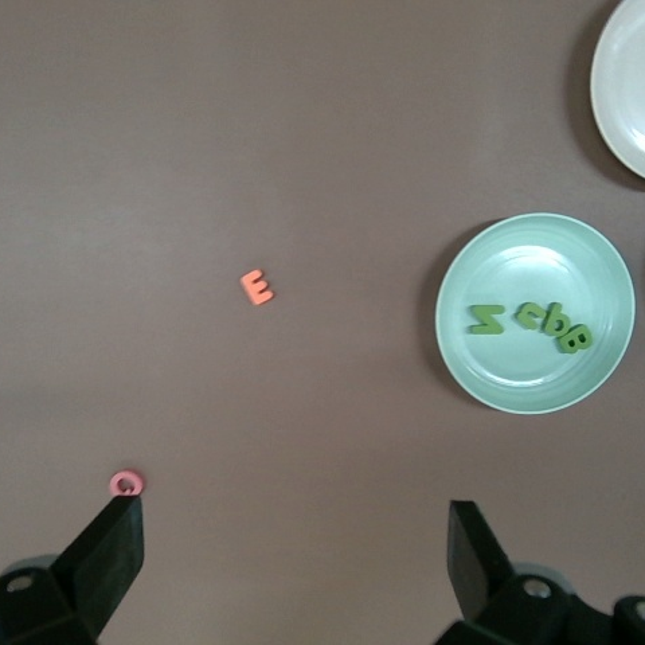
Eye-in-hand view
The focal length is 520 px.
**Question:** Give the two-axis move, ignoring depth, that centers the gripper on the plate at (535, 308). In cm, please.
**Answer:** right 22, then up 5

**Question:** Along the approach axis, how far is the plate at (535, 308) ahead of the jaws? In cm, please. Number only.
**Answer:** 37

